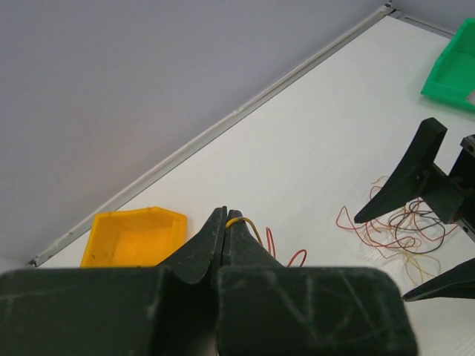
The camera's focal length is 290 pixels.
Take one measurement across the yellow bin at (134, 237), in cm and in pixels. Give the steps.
Actual size ≈ 18.3 cm
Edges: (89, 238), (184, 235)
Size in the image = sqrt((184 - 89)^2 + (238 - 235)^2) = 95 px
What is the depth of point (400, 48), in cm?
71.5
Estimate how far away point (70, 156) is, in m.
0.581
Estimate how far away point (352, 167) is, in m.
0.583
